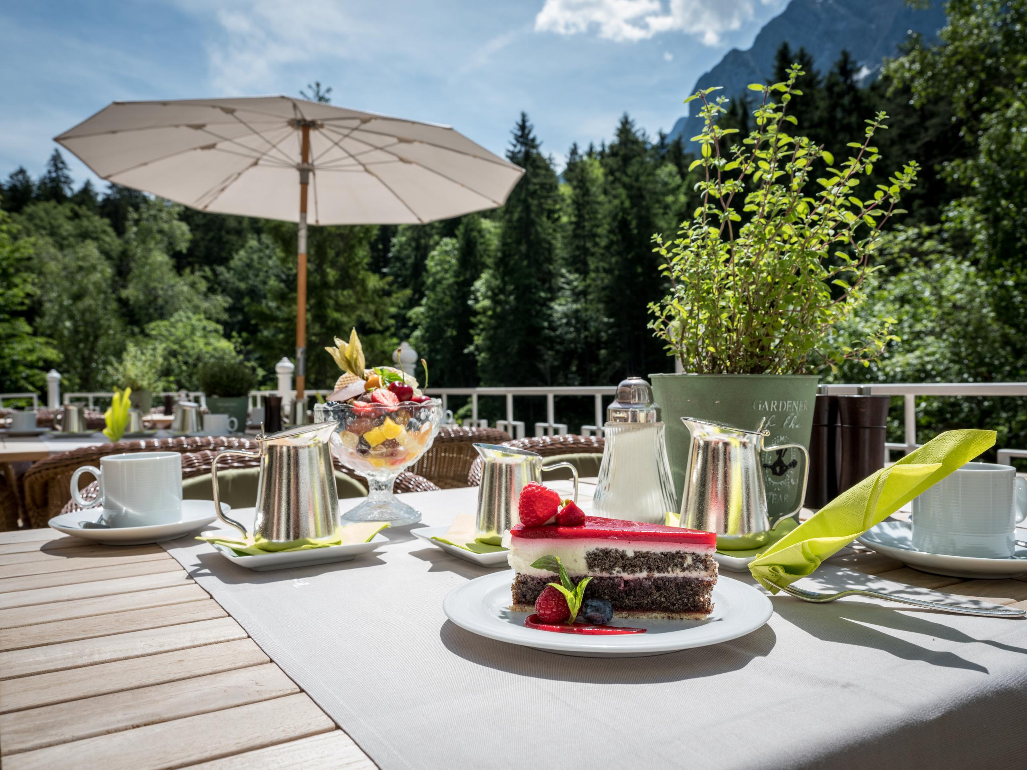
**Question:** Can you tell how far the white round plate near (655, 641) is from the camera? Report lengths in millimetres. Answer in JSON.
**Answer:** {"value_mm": 503}

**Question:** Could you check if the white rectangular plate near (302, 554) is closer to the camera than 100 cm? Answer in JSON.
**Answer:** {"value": true}

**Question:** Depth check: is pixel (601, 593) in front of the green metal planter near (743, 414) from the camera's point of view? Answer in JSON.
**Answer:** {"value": true}

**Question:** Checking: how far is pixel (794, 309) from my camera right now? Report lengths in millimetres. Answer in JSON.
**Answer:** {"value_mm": 835}

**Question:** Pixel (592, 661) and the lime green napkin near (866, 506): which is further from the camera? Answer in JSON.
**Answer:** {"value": "lime green napkin near (866, 506)"}

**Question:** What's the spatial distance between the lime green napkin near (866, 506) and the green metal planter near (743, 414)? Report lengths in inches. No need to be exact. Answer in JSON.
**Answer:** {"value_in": 8}

